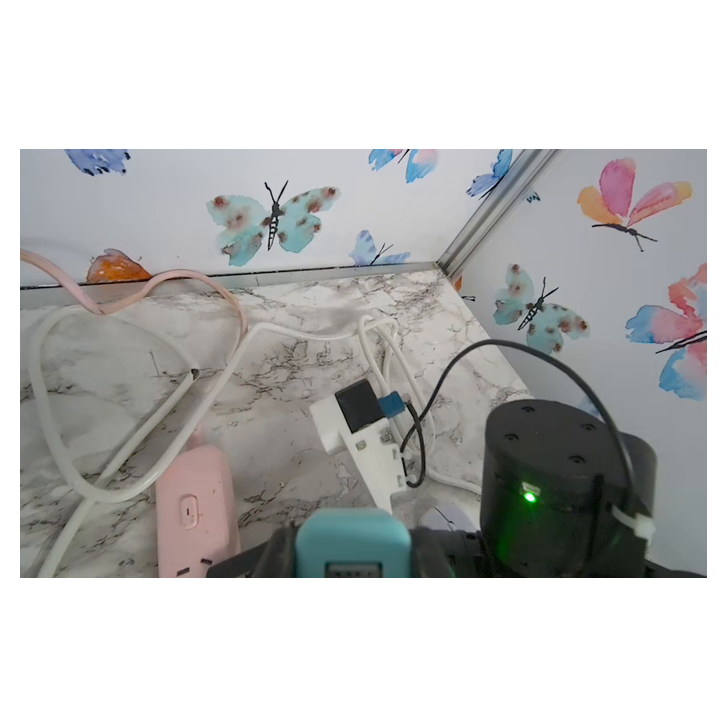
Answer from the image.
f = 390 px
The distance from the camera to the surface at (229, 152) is 31 centimeters.
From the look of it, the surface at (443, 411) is 47 centimeters from the camera.
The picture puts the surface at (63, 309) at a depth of 30 centimeters.
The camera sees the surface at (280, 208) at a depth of 39 centimeters.
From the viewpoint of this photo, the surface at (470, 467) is 44 centimeters away.
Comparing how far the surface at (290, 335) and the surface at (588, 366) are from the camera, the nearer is the surface at (290, 335).
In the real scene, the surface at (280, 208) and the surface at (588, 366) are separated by 49 centimeters, point to point.
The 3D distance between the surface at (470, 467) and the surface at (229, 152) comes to 38 centimeters.
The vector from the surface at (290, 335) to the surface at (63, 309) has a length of 20 centimeters.
